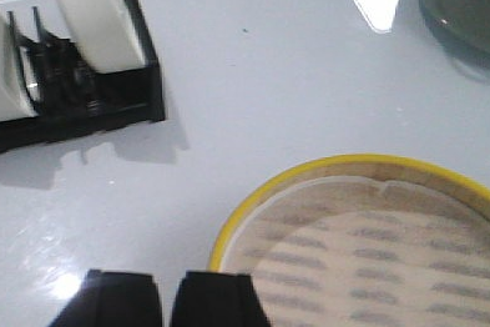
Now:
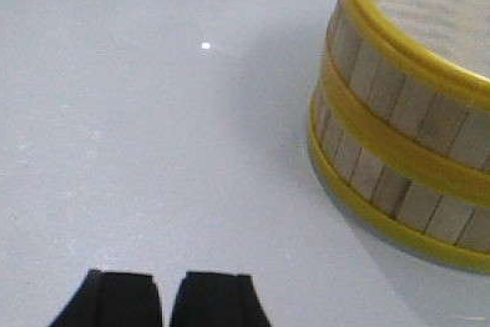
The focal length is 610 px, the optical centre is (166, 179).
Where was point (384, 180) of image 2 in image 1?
out of view
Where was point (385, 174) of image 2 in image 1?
out of view
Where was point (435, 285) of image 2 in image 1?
out of view
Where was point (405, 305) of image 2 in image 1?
out of view
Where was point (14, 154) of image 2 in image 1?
out of view
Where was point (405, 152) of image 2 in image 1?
out of view
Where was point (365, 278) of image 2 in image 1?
out of view
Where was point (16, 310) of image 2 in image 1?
out of view
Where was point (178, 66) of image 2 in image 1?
hidden
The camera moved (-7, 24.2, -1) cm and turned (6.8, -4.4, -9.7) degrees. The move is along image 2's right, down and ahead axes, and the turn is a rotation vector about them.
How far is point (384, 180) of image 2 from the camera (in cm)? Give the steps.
Match in image 1: out of view, so can't triangulate
Depth: about 36.5 cm
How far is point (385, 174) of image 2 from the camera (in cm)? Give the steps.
Match in image 1: out of view, so can't triangulate
Depth: about 36.1 cm
